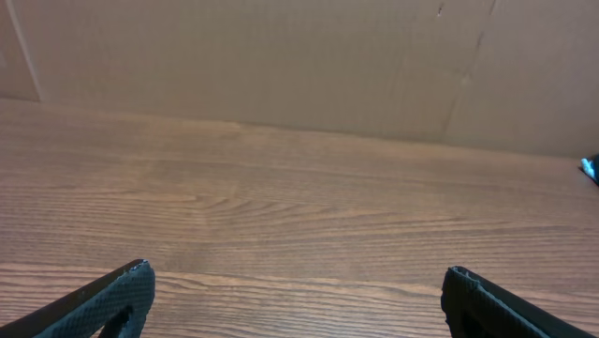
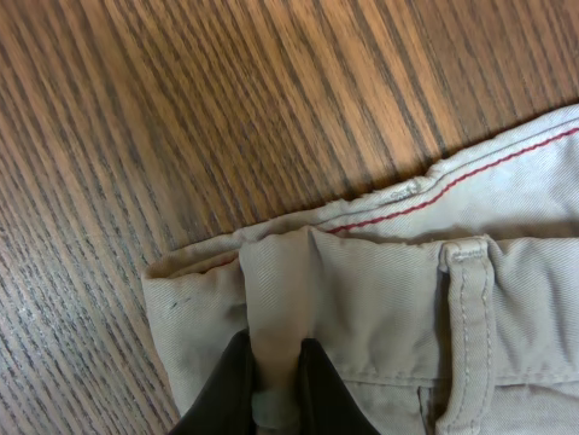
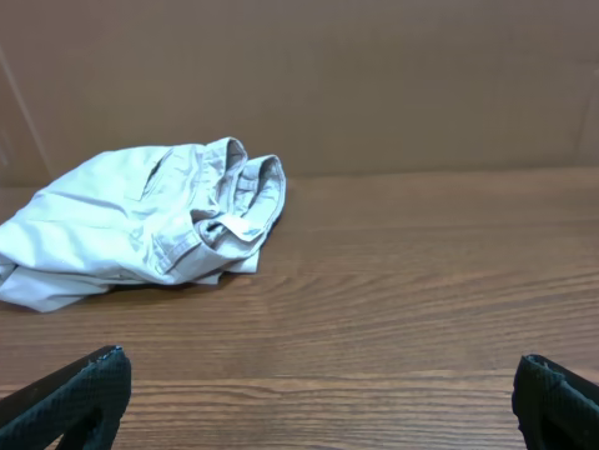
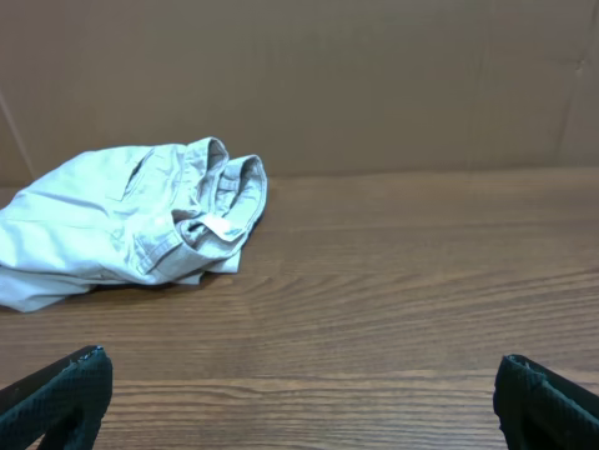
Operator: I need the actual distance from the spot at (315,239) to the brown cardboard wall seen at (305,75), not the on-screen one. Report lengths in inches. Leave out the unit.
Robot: 9.4
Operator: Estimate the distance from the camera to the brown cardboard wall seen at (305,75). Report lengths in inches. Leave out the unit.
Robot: 21.8
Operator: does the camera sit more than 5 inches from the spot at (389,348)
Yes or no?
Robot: yes
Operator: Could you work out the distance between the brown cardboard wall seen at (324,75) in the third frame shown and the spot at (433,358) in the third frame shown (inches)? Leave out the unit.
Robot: 15.8
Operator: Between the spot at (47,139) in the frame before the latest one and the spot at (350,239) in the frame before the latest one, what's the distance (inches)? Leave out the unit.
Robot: 19.1
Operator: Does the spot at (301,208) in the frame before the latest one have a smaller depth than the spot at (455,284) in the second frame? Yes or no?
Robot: no
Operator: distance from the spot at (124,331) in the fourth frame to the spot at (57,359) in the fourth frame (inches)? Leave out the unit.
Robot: 2.0
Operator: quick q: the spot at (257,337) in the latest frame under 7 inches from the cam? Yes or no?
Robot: no
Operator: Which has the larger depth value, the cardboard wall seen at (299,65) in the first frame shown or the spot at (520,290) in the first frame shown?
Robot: cardboard wall seen at (299,65) in the first frame shown
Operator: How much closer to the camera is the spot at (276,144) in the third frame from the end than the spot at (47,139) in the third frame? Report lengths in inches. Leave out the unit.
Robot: 20.5
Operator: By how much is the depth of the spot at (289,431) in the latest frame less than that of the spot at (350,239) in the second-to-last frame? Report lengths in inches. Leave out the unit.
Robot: 7.8
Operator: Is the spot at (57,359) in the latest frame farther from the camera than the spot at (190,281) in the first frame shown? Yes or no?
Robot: yes
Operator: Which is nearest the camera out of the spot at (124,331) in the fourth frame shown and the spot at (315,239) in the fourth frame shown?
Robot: spot at (124,331) in the fourth frame shown
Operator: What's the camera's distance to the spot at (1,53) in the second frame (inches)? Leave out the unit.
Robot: 3.6
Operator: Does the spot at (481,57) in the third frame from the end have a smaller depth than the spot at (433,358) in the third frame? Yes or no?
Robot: yes
